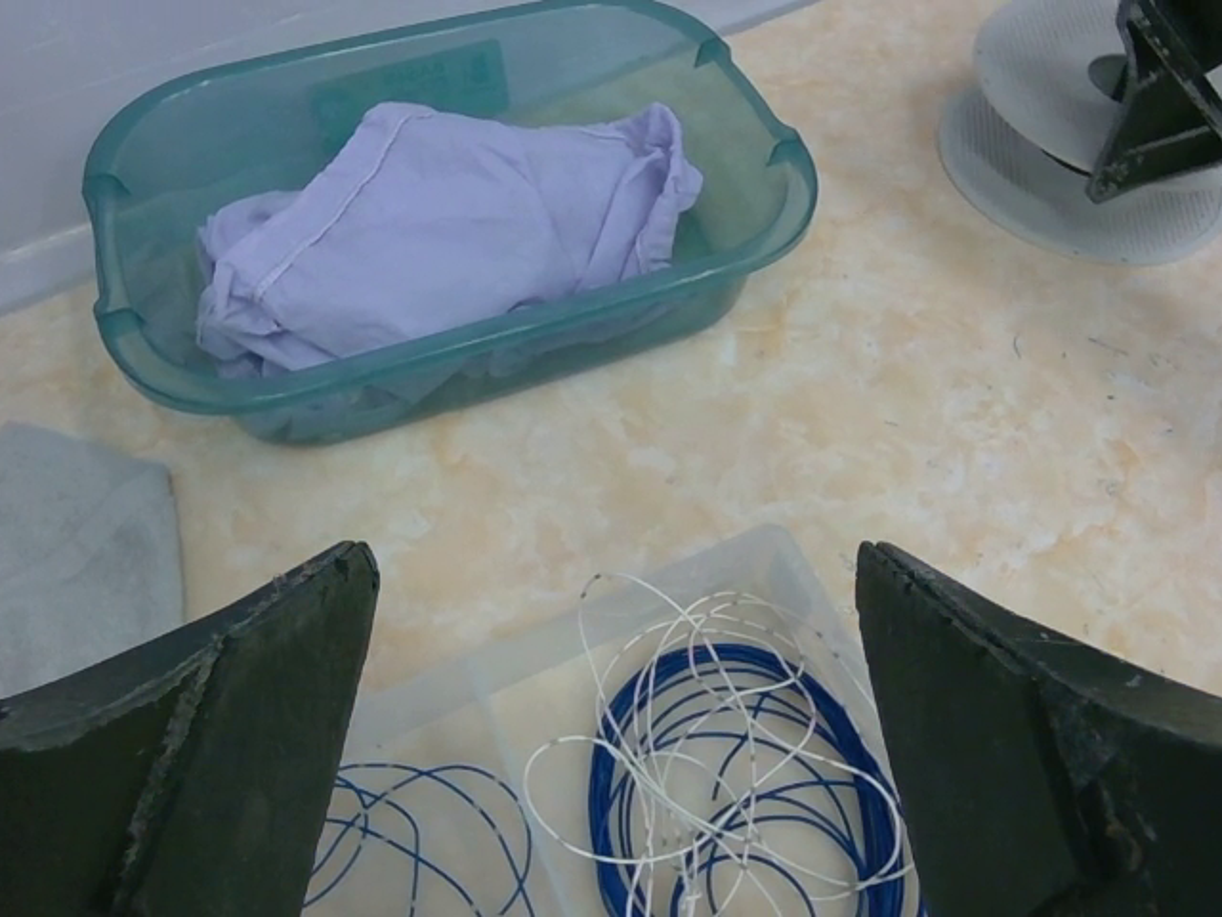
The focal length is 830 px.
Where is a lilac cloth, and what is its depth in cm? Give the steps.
Position in the image: (466, 218)
Opposite edges: (214, 272), (682, 144)
Size in pixels = √((682 - 214)² + (272 - 144)²) = 485 px
True size ≈ 24.8 cm
Distance = focal length · true size / size in pixels = 830 · 24.8 / 485 = 42.4 cm
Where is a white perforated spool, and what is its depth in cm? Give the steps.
Position in the image: (1148, 228)
Opposite edges: (940, 139), (1204, 245)
Size in pixels = √((1204 - 940)² + (245 - 139)²) = 284 px
True size ≈ 18.4 cm
Distance = focal length · true size / size in pixels = 830 · 18.4 / 284 = 53.8 cm
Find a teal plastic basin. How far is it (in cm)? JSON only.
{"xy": [231, 134], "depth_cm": 48.7}
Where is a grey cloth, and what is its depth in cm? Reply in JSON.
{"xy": [23, 581], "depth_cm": 38.0}
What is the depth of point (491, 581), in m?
0.40
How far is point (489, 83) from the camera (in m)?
0.53
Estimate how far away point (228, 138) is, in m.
0.49
